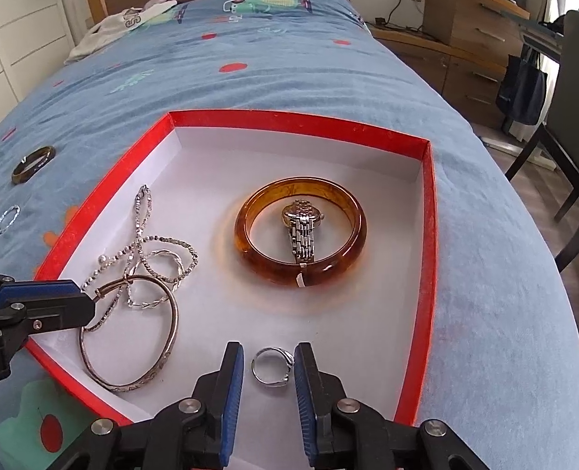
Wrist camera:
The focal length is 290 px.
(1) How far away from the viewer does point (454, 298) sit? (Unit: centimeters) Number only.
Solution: 13.9
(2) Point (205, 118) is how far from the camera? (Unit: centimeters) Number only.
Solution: 21.1
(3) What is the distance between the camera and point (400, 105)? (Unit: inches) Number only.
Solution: 11.5
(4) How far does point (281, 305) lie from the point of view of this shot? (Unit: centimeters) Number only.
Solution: 14.5
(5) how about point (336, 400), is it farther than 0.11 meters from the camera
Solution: no
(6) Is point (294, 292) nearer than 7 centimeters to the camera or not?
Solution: no
